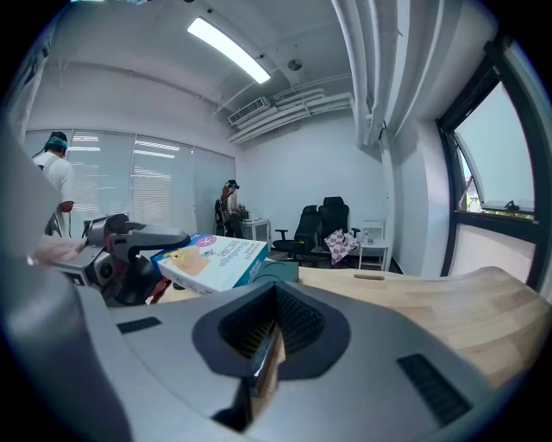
What's the camera's distance to point column 234, row 131?
A) 10 ft
B) 19 ft
Answer: A) 10 ft
Between point column 278, row 105 and point column 354, row 127, what's the distance? Roughly is fine.
Answer: 5 ft.
what's the real distance point column 292, row 230 to point column 360, row 211
A) 3 ft
B) 4 ft
Answer: B) 4 ft
Work out how far point column 372, row 189 is from the camera's viewpoint.
A) 6 ft
B) 11 ft
C) 21 ft
D) 3 ft
Answer: A) 6 ft
Distance, point column 372, row 189 to point column 234, row 131?
A) 4 ft
B) 11 ft
C) 8 ft
D) 6 ft
Answer: B) 11 ft
